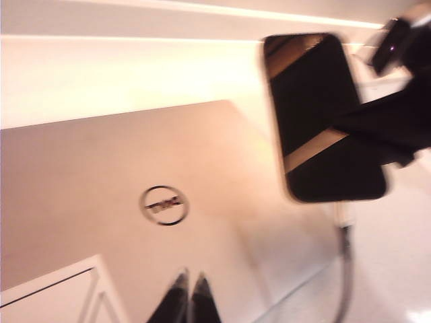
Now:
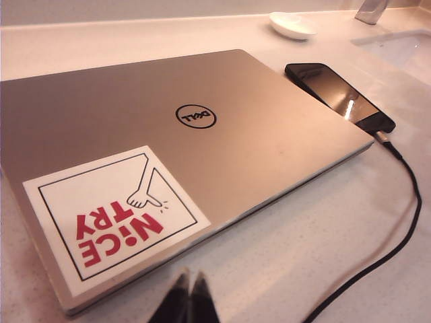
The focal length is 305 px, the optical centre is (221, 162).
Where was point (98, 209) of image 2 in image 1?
out of view
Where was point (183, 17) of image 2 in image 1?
[173, 40]
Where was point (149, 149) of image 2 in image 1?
[101, 260]
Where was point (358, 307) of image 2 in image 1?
out of view
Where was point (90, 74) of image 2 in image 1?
[49, 134]
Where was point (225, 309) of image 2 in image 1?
out of view
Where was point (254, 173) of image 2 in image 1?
[217, 296]
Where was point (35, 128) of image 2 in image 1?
out of view
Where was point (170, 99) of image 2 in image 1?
[138, 177]
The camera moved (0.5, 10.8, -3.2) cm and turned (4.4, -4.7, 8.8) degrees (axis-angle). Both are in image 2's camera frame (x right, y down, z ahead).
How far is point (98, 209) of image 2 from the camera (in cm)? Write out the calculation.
In image 1: out of view, so can't triangulate
Depth by eye ~ 19.9 cm
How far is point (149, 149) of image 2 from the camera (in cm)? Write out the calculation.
In image 1: (101, 260)
Lens distortion: small
Corrected for the turn = (101, 260) rotated by (-4.4, 4.7, -8.8) degrees = (144, 299)
Disparity in y = 299 - 149 = 150 px
Pixels from centre = 299 - 162 = 137 px
Depth = (focal length * move down - pixels from centre * move ahead) / disparity = (305 * 10.8 - 137 * (-3.2)) / 150 = (3294 - (-438.4)) / 150 = 3732.4 / 150 = 24.9 cm
